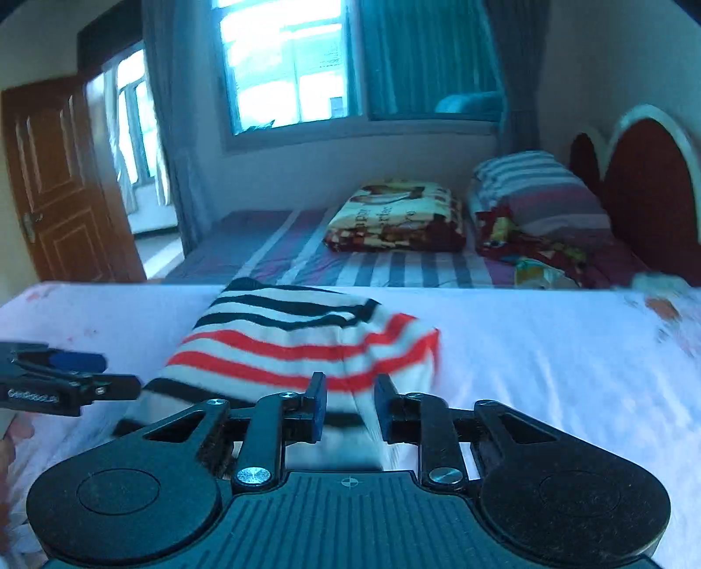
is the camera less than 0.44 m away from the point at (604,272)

No

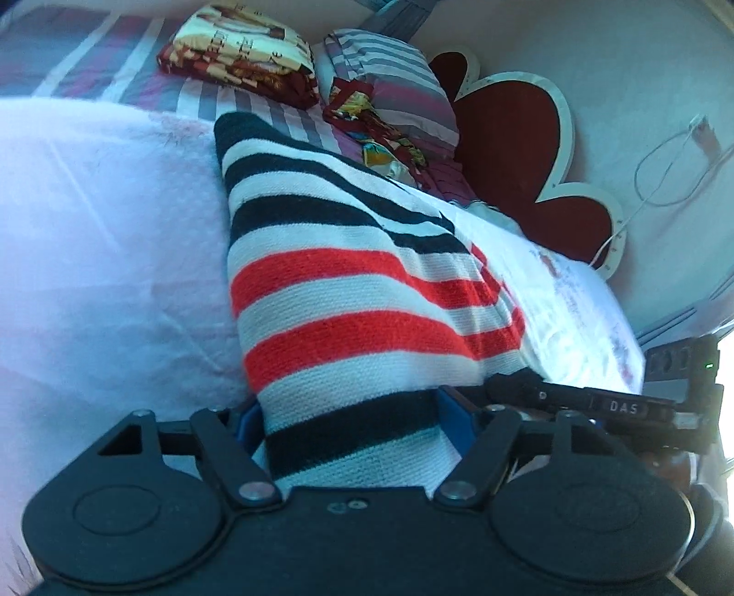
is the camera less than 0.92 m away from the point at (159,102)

Yes

